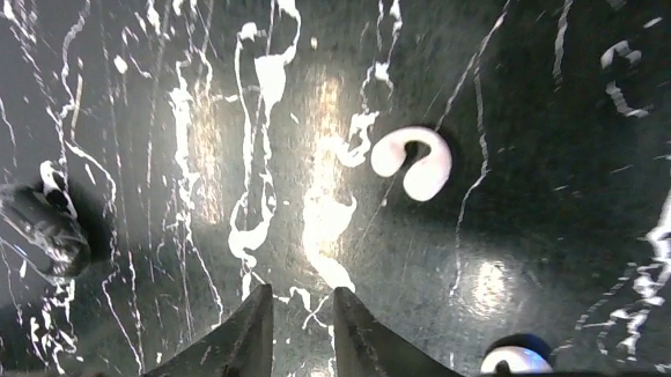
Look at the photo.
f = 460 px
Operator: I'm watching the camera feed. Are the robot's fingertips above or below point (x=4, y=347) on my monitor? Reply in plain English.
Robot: The robot's fingertips appear above point (x=4, y=347) in the photo.
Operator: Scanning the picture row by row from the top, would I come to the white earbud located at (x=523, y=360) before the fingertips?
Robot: No.
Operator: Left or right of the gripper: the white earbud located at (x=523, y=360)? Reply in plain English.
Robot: Aligning the TCP with the white earbud located at (x=523, y=360) requires a shift to the right.
